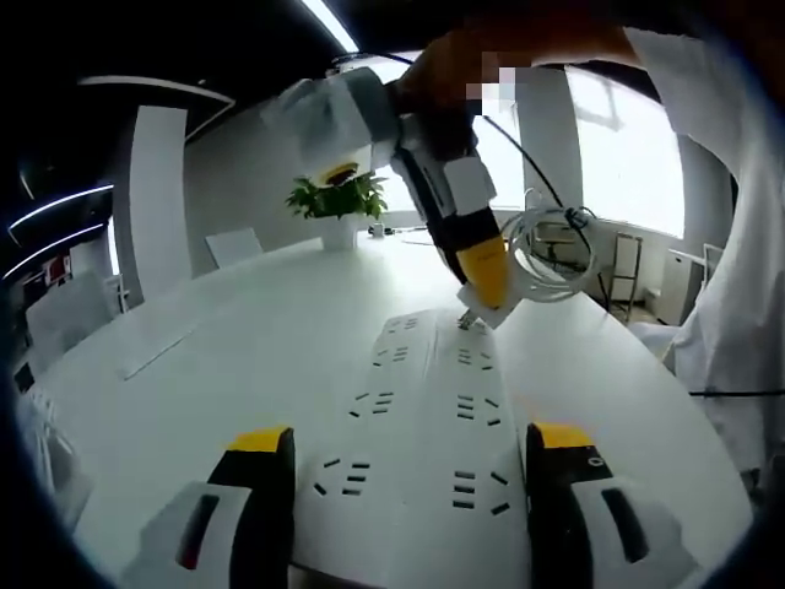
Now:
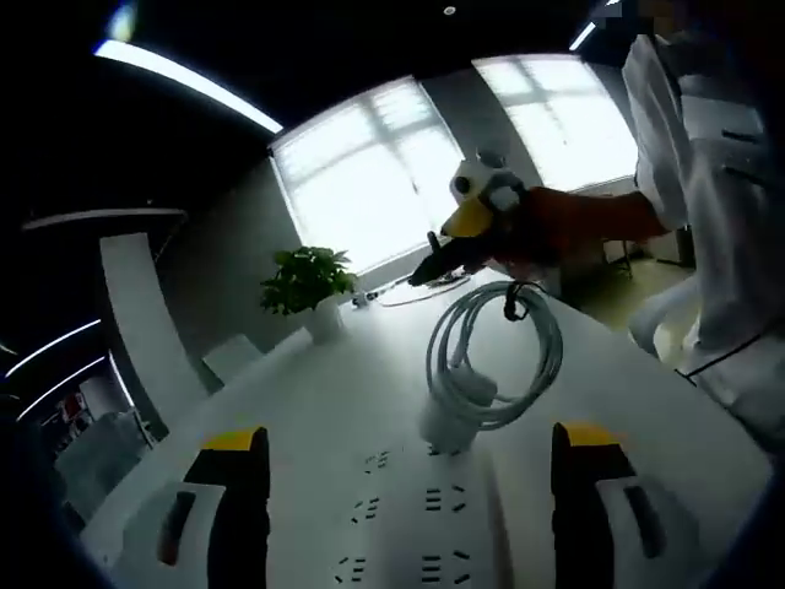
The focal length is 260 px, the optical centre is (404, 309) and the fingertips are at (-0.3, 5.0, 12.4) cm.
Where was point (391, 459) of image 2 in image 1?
[409, 355]
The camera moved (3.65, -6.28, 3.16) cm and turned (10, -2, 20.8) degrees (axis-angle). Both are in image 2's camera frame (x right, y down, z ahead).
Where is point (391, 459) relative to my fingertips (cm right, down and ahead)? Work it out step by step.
Match in image 1: (409, 355)
Lens distortion: too large to triangulate
Estimated depth ≈ 16.8 cm
Right of the camera ≈ -0.9 cm
Down from the camera ≈ 11.1 cm
Offset = (right, down, depth) − fingertips = (-0.9, 11.1, 16.8) − (-0.3, 5.0, 12.4) = (-0.6, 6.1, 4.4) cm
Between the fingers? no
